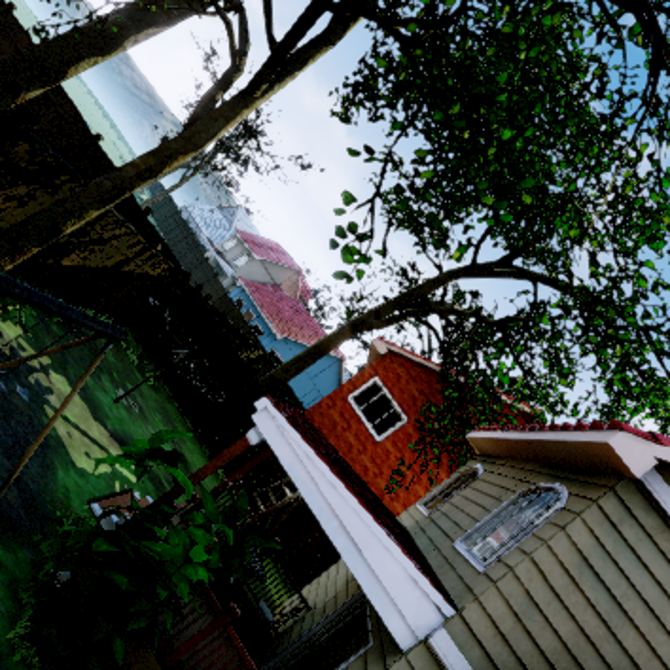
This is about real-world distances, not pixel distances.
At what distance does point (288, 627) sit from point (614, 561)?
7.08 meters

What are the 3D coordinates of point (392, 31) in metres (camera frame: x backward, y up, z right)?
(-7.57, 4.03, 0.76)

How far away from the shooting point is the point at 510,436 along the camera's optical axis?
37.7 ft

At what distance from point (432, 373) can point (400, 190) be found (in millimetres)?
19718

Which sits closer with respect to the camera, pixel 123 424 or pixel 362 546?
pixel 362 546

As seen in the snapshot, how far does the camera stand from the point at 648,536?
724 cm

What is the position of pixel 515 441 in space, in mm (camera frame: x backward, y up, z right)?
(-11124, -1824, 3208)

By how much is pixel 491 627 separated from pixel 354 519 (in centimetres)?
185

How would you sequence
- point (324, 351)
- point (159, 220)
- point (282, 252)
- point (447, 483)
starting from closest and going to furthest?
point (447, 483), point (324, 351), point (159, 220), point (282, 252)

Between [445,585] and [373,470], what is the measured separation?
15.1 metres

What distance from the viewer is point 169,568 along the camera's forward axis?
21.0 ft

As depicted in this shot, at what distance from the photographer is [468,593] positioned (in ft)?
24.4

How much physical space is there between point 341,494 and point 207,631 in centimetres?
234

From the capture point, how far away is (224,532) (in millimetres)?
7550

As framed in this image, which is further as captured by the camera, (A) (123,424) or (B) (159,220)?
(B) (159,220)

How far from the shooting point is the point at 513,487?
10247 mm

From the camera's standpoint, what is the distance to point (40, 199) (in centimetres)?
1032

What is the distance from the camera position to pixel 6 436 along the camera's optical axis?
8194 millimetres

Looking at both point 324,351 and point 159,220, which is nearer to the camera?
point 324,351

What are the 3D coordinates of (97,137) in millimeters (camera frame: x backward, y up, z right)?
(-19881, 6810, -8111)

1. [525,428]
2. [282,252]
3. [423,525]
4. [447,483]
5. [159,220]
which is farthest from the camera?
[282,252]

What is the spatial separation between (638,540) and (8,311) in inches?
405

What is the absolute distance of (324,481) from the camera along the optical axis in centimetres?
742
